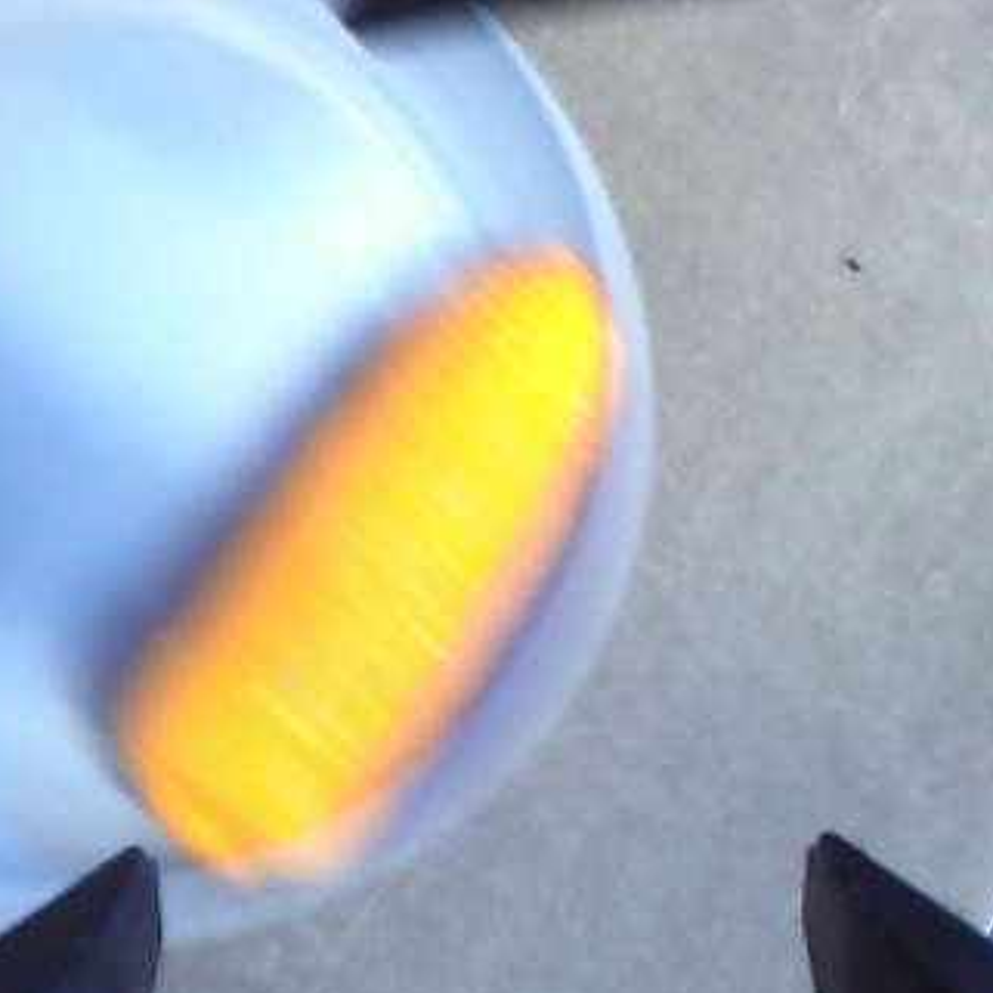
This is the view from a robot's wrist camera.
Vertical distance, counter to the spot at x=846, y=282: 0.0 cm
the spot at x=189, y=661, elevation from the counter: 5.2 cm
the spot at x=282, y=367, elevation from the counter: 5.1 cm
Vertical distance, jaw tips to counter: 20.6 cm
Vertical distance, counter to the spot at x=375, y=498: 5.8 cm
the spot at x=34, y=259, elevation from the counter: 6.4 cm
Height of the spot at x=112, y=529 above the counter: 4.8 cm
